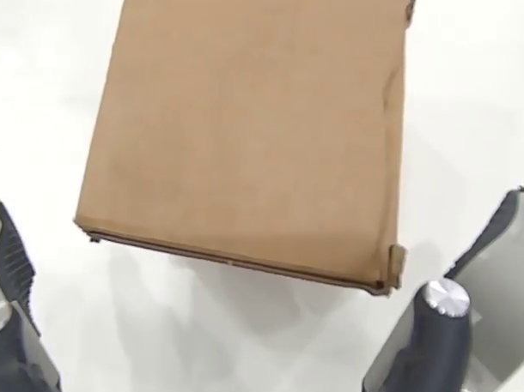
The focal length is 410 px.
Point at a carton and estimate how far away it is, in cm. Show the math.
Position in the image: (249, 117)
Endpoints: (96, 119), (402, 133)
Size in pixels = sqrt((402 - 96)^2 + (133 - 119)^2) = 306 px
Actual size: about 8.1 cm
Depth = focal length * actual size / size in pixels = 410 * 8.1 / 306 = 10.9 cm
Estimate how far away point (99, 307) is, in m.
0.190
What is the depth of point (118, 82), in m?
0.116
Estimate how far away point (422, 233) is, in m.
0.172
